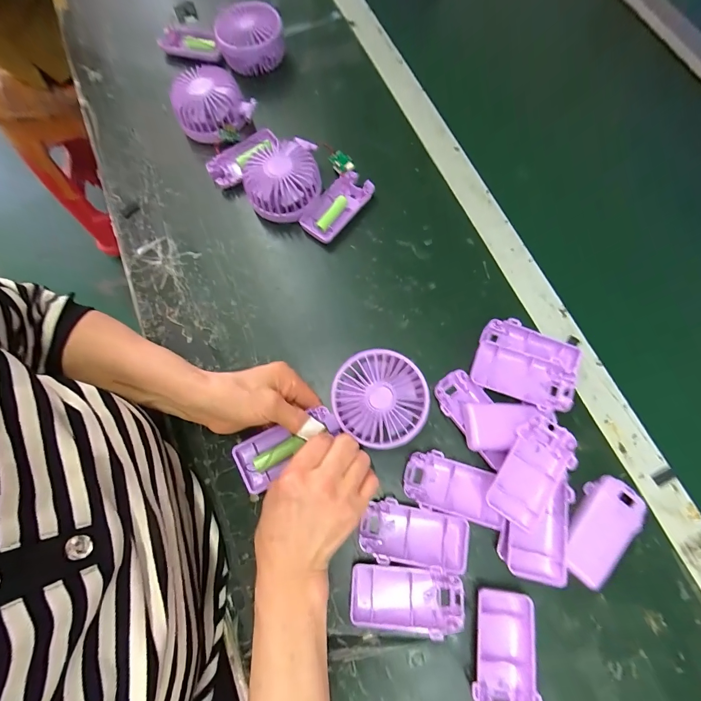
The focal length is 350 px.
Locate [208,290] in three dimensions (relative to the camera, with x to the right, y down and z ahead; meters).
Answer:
(-0.164, -0.069, 0.400)

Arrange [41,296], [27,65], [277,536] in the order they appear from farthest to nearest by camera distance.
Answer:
[27,65]
[41,296]
[277,536]

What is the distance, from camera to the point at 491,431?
322mm

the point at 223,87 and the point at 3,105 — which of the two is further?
the point at 3,105

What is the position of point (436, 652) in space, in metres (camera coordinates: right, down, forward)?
(0.073, 0.257, 0.295)

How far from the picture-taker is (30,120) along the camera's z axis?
0.857 m

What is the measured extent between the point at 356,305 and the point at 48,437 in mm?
279

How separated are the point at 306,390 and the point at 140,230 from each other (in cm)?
29.9

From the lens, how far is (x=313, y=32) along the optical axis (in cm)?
53.8

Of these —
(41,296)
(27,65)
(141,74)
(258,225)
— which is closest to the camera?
(41,296)

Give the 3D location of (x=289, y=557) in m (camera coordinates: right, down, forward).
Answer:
(-0.043, 0.146, 0.245)

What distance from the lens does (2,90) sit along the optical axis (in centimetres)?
82.9

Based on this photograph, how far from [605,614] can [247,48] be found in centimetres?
72.9

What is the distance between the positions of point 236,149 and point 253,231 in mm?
110

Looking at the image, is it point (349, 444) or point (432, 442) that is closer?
point (349, 444)

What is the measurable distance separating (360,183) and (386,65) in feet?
0.931

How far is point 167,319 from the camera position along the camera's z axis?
39.1cm

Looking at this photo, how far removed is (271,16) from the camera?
472 millimetres

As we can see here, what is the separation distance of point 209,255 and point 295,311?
133mm

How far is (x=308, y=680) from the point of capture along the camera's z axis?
213 millimetres

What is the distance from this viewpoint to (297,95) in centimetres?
51.9

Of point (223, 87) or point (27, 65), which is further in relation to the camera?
point (27, 65)

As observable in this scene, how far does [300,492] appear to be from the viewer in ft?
0.814
